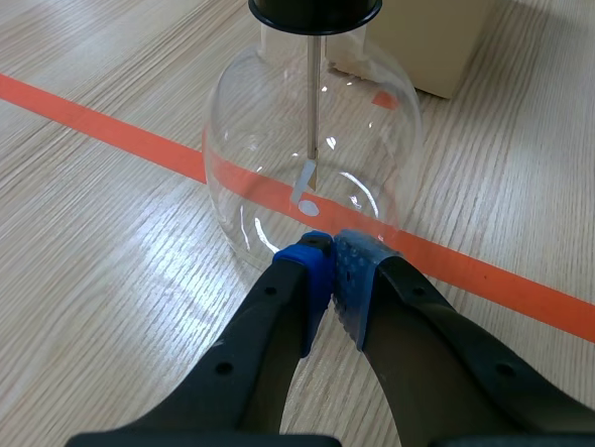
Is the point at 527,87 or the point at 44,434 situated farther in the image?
the point at 527,87

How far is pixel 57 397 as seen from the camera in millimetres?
161

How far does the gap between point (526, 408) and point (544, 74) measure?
302mm

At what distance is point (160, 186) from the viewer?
0.225 metres

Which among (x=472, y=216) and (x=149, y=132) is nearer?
(x=472, y=216)

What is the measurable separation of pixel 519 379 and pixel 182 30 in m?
0.332

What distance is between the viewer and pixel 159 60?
0.965ft

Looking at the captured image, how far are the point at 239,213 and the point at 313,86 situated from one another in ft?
0.315

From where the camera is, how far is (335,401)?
159 mm

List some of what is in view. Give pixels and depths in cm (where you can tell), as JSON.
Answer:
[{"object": "small leaf", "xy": [304, 176]}, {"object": "flask", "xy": [315, 153], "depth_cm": 14.2}]

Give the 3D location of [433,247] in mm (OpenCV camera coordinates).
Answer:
(70, 12, 203)

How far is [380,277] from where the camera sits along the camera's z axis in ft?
0.367

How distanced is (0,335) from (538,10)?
448 millimetres

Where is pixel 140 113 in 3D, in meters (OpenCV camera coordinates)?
(-0.102, -0.072, 0.260)

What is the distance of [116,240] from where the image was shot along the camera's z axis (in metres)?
0.204

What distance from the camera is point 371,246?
12.7 cm

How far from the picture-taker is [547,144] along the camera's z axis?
9.72 inches

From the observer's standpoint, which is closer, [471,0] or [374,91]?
[374,91]
